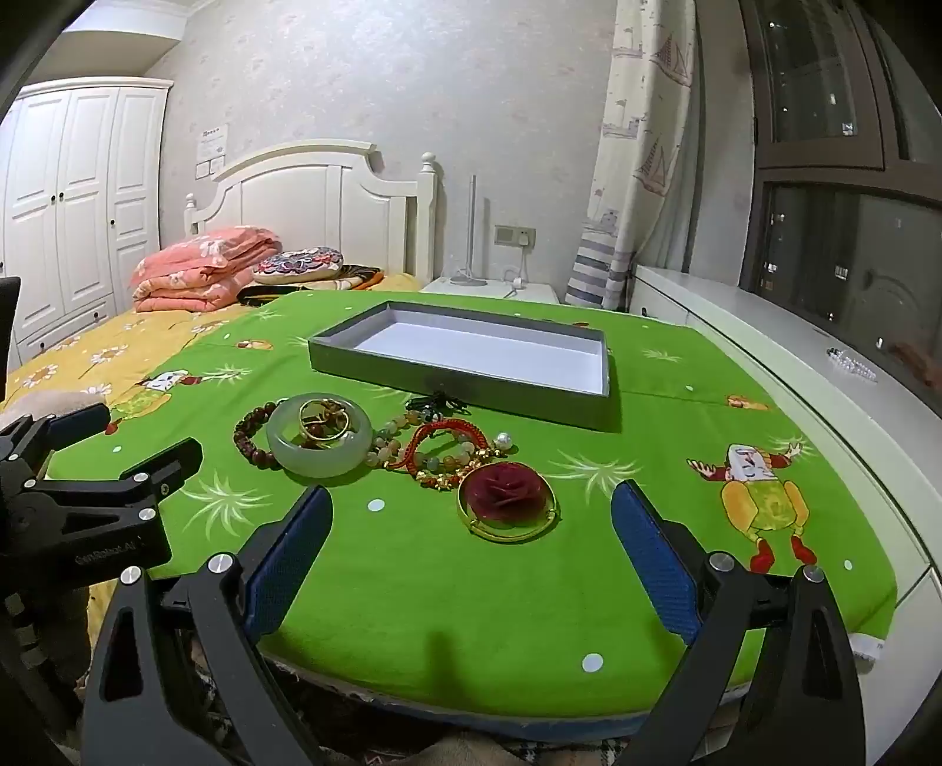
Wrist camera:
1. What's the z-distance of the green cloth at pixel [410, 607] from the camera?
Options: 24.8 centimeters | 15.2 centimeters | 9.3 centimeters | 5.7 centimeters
15.2 centimeters
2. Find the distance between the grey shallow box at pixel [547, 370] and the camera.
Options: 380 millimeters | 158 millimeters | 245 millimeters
380 millimeters
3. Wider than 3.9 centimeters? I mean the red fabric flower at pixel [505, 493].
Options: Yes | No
Yes
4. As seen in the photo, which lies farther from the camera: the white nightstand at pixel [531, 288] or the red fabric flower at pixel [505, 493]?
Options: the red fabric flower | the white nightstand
the white nightstand
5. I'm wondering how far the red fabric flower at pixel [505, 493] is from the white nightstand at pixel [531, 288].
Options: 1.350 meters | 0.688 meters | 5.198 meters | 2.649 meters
1.350 meters
